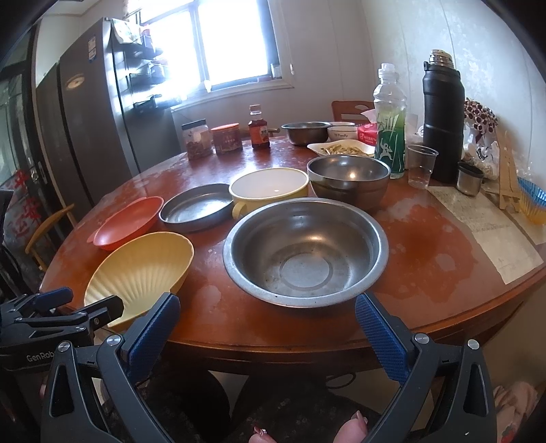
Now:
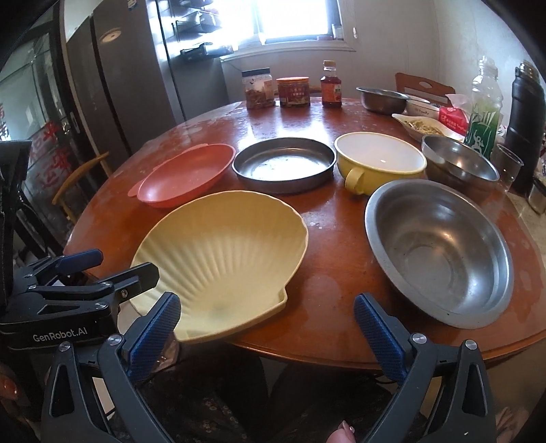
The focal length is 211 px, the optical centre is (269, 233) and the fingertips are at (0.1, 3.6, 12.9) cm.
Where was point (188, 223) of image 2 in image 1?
[125, 260]
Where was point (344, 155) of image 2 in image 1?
[232, 194]
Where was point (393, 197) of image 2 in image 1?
[259, 221]
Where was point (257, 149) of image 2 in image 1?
[182, 198]
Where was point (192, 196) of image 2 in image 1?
[127, 240]
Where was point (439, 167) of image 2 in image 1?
[320, 184]
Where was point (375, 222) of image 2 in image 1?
[234, 246]
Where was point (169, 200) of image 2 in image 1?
[114, 243]
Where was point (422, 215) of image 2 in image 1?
[299, 229]
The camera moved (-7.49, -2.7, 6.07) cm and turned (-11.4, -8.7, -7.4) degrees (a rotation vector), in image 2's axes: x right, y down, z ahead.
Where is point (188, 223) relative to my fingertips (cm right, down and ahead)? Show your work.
Same point in image 1: (125, 260)
Lens distortion: too large to triangulate
Depth by eye ≈ 19.8 cm
Right of the camera ≈ -8.0 cm
Down from the camera ≈ -1.0 cm
From the fingertips = (right, down, depth) − fingertips = (-8.0, -1.0, 19.8) − (0.1, 3.6, 12.9) = (-8.1, -4.6, 6.9) cm
Would the fingertips close on that exact spot? no
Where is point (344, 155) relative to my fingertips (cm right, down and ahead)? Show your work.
Same point in image 1: (232, 194)
Lens distortion: too large to triangulate
Depth by eye ≈ 19.6 cm
Right of the camera ≈ 7.7 cm
Down from the camera ≈ -7.9 cm
From the fingertips = (right, down, depth) − fingertips = (7.7, -7.9, 19.6) − (0.1, 3.6, 12.9) = (7.6, -11.5, 6.7) cm
Would the fingertips close on that exact spot? no
